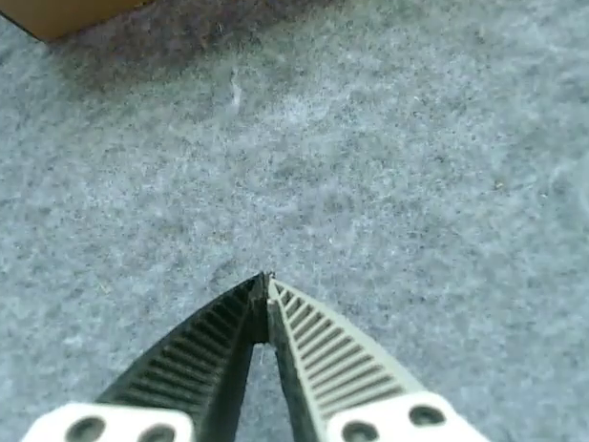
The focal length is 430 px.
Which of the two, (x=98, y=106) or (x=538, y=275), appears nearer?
(x=538, y=275)

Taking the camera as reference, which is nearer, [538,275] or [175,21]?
[538,275]

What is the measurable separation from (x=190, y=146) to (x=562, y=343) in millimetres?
130

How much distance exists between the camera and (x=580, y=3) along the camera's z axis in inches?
5.25

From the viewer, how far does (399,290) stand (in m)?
0.133

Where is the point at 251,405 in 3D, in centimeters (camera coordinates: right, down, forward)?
(-1.4, 5.8, 13.6)

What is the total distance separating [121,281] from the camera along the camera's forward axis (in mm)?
146

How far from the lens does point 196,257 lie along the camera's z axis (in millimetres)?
143

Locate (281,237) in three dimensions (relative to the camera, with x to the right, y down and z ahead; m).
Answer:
(-0.004, 0.005, 0.140)

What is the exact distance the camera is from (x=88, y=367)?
0.475ft

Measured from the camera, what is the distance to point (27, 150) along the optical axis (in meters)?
0.157

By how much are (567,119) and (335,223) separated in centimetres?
7.6

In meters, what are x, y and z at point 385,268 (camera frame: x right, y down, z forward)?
(0.028, 0.015, 0.134)

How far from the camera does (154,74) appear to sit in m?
0.152

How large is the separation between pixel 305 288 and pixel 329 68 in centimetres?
7.3

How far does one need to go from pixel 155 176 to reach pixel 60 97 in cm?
4.8

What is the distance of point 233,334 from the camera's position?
0.336 feet

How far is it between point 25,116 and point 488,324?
17.3 cm

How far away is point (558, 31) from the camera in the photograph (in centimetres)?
13.4

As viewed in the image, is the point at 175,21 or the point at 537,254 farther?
the point at 175,21

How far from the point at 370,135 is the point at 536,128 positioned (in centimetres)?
4.9
